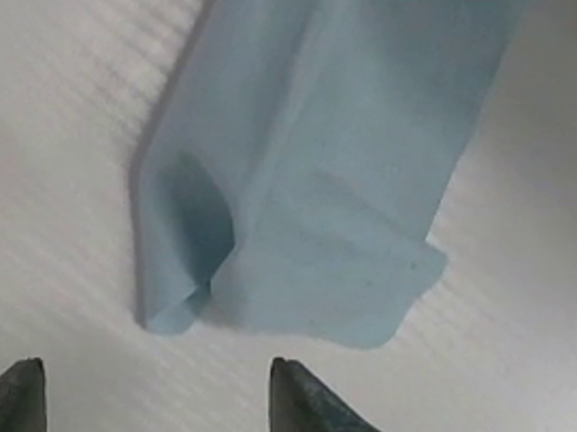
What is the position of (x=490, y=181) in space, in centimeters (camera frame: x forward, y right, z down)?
(22.8, 5.2, -0.8)

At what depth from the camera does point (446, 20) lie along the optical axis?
222 mm

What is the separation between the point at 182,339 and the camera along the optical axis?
20.1 centimetres

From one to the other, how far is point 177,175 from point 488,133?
83mm

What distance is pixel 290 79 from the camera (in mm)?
209

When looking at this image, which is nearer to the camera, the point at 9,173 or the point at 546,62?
the point at 9,173

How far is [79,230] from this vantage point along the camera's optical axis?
0.19m

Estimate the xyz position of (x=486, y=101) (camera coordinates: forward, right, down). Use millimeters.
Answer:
(227, 50, -29)

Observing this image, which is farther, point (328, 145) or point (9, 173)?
point (328, 145)

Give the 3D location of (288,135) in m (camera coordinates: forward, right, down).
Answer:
(0.209, -0.001, -0.020)

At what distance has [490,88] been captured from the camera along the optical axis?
0.745 ft

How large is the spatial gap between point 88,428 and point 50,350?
0.071 ft

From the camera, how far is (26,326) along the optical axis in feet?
0.62

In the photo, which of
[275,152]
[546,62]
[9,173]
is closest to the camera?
[9,173]

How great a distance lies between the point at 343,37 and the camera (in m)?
0.21

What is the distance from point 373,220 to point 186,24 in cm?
6.7

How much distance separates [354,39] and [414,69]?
0.02 meters

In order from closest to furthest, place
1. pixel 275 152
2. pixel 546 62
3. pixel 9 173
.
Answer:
pixel 9 173 < pixel 275 152 < pixel 546 62

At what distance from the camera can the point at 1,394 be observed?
118 millimetres

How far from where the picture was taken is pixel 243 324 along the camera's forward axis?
20.6 cm

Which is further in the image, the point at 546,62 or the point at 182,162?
the point at 546,62

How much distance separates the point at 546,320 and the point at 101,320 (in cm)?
12.0

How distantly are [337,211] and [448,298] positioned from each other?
3.9 centimetres
